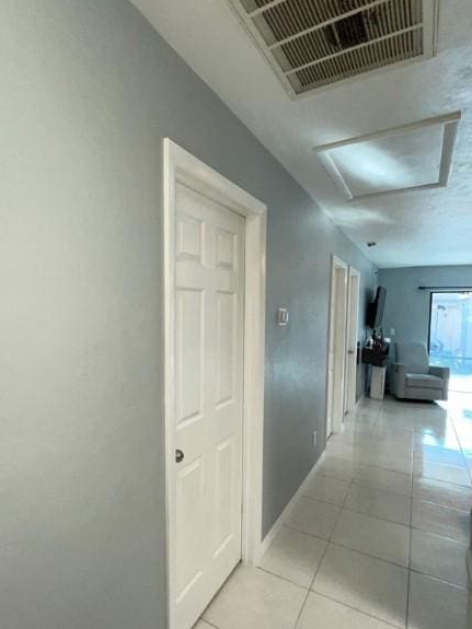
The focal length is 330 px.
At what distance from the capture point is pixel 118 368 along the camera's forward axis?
3.26ft

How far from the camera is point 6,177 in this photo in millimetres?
699

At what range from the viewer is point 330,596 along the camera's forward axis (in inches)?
69.2

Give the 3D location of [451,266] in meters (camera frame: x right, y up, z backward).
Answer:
(4.17, 0.91, -6.79)

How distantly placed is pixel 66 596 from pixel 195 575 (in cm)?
93

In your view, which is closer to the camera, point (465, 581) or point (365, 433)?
point (465, 581)

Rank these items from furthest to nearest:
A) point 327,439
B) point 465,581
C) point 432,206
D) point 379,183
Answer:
point 327,439
point 432,206
point 379,183
point 465,581

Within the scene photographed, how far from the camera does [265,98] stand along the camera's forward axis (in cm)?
154

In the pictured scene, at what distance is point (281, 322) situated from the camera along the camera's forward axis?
89.5 inches

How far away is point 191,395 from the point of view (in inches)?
58.9

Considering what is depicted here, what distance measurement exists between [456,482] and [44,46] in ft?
13.3

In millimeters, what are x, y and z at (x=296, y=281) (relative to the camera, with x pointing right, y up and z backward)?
(444, 240, -2541)

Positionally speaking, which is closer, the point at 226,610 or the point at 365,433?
the point at 226,610

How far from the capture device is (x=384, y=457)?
3.63 meters

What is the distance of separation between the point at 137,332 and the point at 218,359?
706 mm

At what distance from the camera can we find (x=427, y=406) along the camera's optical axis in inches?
228

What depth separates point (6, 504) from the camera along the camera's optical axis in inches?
27.1

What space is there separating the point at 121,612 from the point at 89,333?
94 cm

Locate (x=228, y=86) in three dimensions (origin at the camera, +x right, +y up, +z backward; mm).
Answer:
(-42, 969, -1446)

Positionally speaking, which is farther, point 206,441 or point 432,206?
point 432,206

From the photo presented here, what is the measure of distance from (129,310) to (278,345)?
140 centimetres

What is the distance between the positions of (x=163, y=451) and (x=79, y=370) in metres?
0.52

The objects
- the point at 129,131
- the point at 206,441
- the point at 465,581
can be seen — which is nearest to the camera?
the point at 129,131
